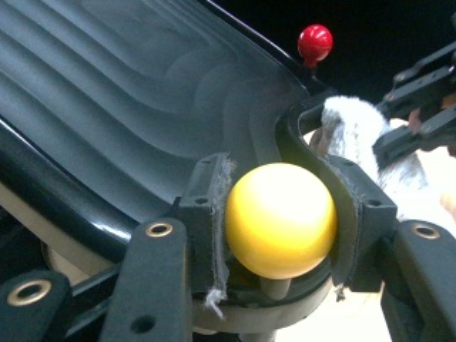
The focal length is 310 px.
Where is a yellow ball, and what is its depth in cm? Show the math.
Location: (281, 215)
Edge pixels: (281, 163), (281, 278)
Apparent size = 278 − 163 = 115 px
True size ≈ 3.4 cm
Distance = focal length × true size ÷ apparent size = 310 × 3.4 ÷ 115 = 9.2 cm
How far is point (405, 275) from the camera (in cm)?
6.4
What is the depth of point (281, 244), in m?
0.082
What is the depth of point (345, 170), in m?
0.094
